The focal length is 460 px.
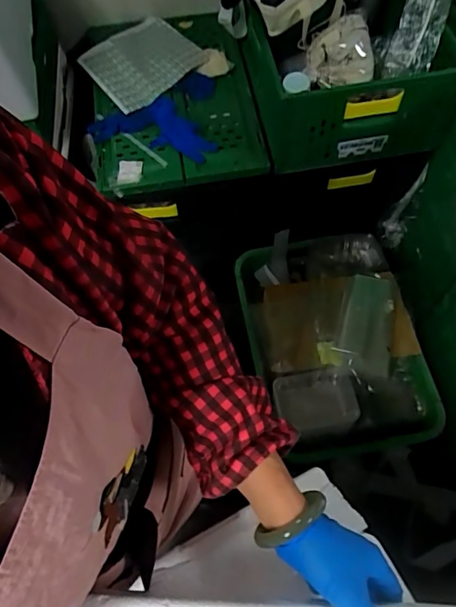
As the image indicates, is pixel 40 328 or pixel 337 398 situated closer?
pixel 40 328

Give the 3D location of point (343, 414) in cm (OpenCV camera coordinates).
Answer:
(24.2, 23.3, 96.0)

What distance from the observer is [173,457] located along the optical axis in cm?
47.3

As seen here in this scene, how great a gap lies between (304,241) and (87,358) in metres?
0.92

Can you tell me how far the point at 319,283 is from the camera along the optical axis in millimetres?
1021

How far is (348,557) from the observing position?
0.38 m

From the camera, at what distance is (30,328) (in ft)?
0.78

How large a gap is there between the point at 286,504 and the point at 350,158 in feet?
2.40

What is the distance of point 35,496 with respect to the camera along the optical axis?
0.779 feet

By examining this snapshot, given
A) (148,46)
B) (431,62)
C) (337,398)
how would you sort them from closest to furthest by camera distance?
(431,62) < (337,398) < (148,46)

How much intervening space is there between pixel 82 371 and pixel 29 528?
0.09 m

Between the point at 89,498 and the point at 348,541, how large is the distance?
23.5 cm

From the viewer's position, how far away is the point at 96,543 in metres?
0.30

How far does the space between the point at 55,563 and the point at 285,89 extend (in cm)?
75.6

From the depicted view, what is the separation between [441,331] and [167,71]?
2.816 feet

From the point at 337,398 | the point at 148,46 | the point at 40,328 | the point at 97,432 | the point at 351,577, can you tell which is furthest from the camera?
the point at 148,46

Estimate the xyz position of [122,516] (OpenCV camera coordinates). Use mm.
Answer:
(-83, 168, 361)

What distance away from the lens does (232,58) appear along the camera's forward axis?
1.03 m

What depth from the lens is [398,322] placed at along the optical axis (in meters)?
1.01

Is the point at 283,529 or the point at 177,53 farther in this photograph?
the point at 177,53

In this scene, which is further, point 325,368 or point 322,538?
point 325,368

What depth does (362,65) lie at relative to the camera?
802mm

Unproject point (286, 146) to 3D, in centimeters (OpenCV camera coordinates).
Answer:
(11.8, -31.4, 92.0)
